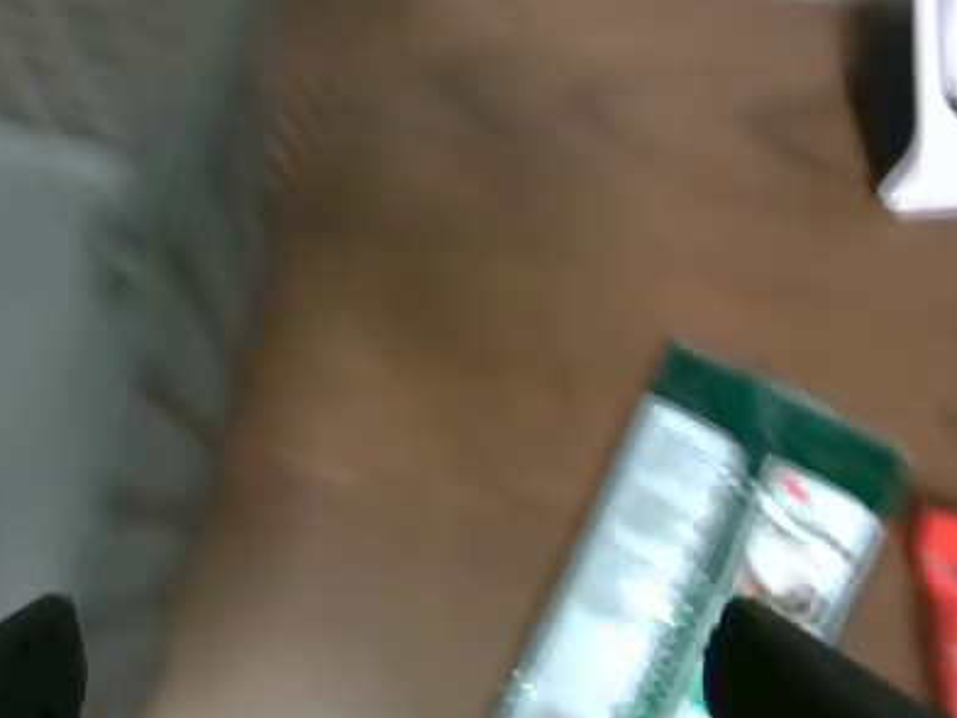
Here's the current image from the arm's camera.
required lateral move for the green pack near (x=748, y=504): right
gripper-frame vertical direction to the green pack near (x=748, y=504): down
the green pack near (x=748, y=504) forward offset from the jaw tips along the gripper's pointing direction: 27.3 cm
